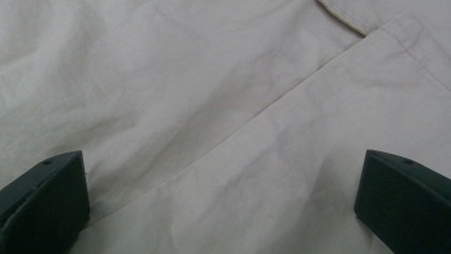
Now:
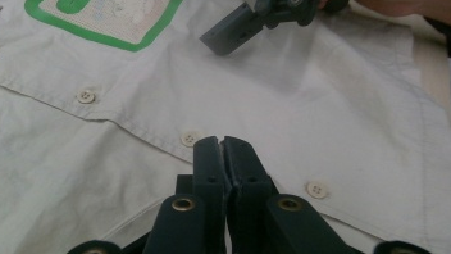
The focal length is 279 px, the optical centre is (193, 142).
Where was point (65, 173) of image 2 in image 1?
[255, 36]
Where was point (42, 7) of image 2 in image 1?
out of view
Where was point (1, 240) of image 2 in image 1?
[188, 88]
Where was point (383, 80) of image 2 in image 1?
out of view
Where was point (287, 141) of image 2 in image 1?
out of view
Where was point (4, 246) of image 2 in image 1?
[191, 95]
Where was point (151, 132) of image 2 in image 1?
[349, 15]
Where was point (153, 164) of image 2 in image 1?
[353, 47]
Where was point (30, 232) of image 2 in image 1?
[218, 86]
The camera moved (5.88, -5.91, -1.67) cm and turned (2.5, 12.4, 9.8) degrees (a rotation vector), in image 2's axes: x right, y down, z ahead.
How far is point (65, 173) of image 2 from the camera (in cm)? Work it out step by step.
Match in image 1: (255, 36)
Lens distortion: small
Without the rotation = (255, 36) rotated by (-2.5, -12.4, -9.8) degrees = (176, 48)
Disparity in y = 48 − 173 = -125 px
Pixels from centre = 48 − 142 = -94 px
Depth = (focal length × move down − pixels from centre × move ahead) / disparity = (279 × (-5.91) − (-94) × (-1.67)) / (-125) = (-1648.89 − 156.98) / (-125) = -1805.87 / (-125) = 14.4 cm
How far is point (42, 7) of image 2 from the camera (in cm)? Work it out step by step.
Match in image 1: out of view, so can't triangulate
Depth ≈ 20.8 cm
